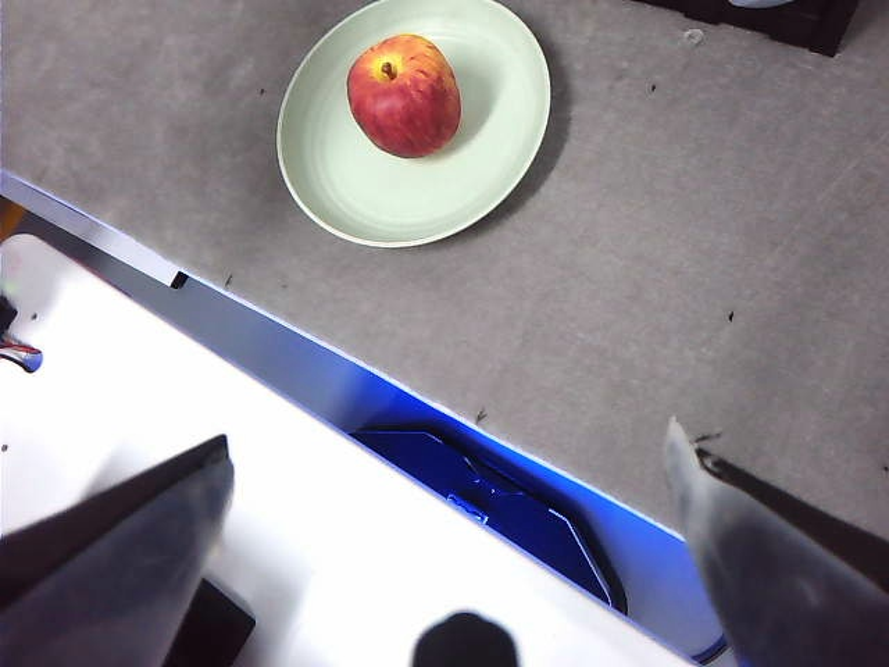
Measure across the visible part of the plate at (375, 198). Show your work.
Actual span ≈ 19.5 cm
Edges: (278, 123), (546, 123)
Span in pixels = 546 - 278 = 268 px
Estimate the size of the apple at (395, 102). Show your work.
Actual span ≈ 7.0 cm
Edges: (356, 122), (453, 73)
Span in pixels = √((453 - 356)² + (122 - 73)²) = 109 px
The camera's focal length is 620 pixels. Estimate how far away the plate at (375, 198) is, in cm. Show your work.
Depth = focal length × actual span / span in pixels = 620 × 19.5 / 268 = 45.1 cm
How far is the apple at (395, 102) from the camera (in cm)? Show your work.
Depth = focal length × actual span / span in pixels = 620 × 7.0 / 109 = 39.8 cm
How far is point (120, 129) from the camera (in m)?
0.530
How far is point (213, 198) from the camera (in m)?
0.491
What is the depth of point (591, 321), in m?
0.397
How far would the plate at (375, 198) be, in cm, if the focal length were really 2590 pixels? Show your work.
Depth = focal length × actual span / span in pixels = 2590 × 19.5 / 268 = 188.5 cm
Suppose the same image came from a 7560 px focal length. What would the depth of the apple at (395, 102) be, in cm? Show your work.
Depth = focal length × actual span / span in pixels = 7560 × 7.0 / 109 = 485.5 cm
